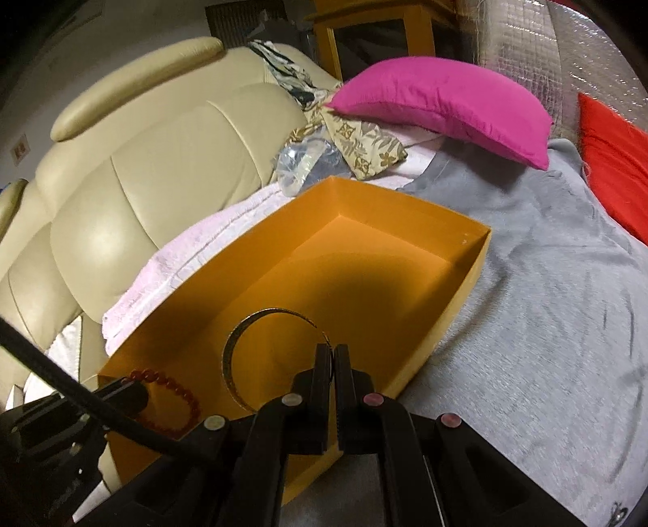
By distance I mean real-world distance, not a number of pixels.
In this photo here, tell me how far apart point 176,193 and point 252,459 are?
45.2cm

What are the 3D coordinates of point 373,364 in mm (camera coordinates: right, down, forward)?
(35, 61, 186)

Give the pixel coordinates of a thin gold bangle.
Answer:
(235,349)

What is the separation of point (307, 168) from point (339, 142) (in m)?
0.084

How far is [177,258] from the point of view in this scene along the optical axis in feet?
1.173

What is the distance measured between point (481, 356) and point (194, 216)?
1.519ft

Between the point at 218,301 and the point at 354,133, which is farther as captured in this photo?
the point at 354,133

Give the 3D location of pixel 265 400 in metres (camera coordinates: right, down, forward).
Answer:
(-0.050, 0.093, 0.183)

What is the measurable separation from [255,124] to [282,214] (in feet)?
1.074

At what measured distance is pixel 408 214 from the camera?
23.8 cm

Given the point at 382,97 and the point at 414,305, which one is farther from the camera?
the point at 382,97

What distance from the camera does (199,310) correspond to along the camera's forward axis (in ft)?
0.781

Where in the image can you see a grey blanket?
(547, 284)

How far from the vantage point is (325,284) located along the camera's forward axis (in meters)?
0.251

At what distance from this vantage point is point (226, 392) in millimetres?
193

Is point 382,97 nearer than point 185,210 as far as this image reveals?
Yes

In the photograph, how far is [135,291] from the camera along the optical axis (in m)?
0.332

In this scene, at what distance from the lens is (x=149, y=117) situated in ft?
1.129

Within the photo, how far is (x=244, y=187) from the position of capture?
0.439m
